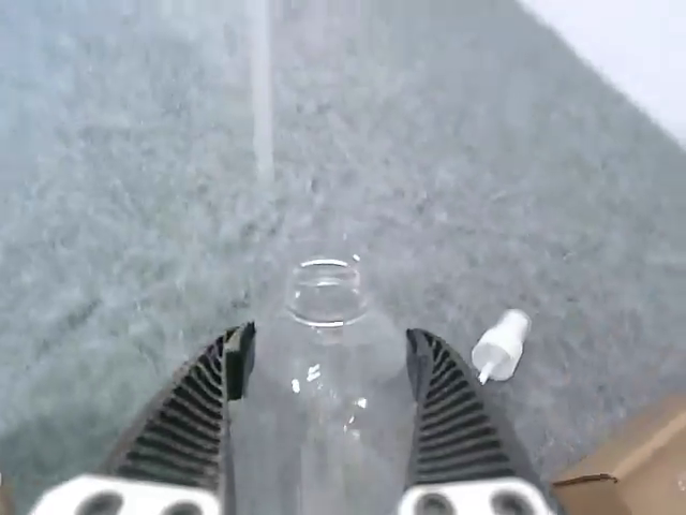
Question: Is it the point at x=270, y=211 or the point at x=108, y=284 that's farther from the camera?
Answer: The point at x=270, y=211.

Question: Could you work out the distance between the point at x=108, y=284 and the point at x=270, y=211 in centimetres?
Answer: 10.1 cm.

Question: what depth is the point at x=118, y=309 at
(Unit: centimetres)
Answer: 25.7 cm.

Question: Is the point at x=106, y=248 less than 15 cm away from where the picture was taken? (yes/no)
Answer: No.

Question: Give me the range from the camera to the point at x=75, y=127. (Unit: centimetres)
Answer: 30.6 cm.

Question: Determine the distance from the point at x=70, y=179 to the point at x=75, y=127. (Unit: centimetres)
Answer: 4.2 cm.

